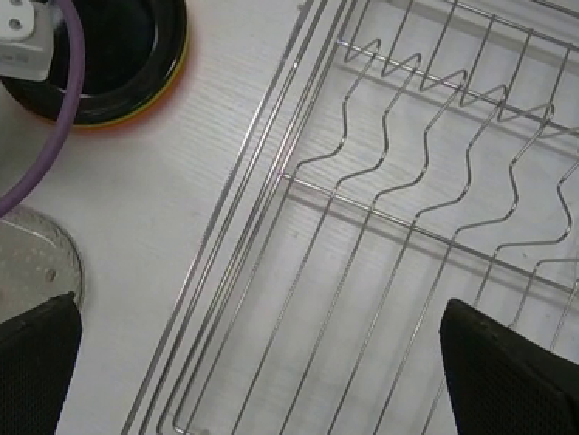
the black plate near 106,19 horizontal offset from tool tip (cm; count left as positive) = 13.2
